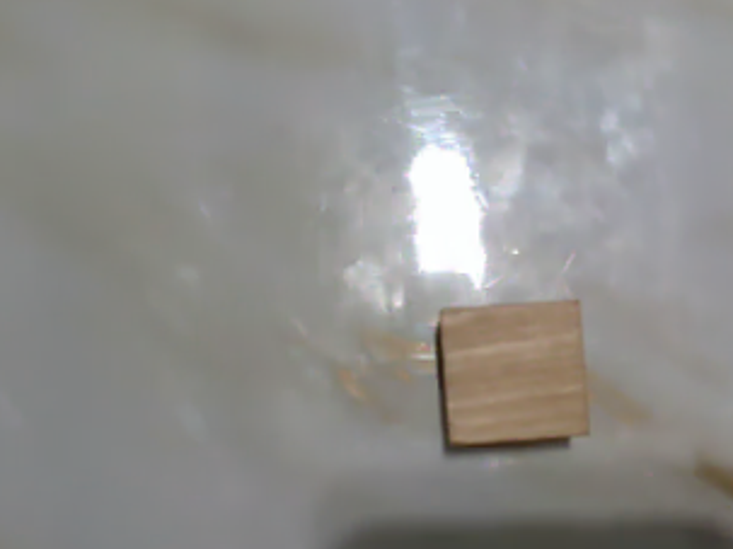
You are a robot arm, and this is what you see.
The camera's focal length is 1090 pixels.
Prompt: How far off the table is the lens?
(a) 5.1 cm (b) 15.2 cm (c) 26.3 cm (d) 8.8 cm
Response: (c) 26.3 cm

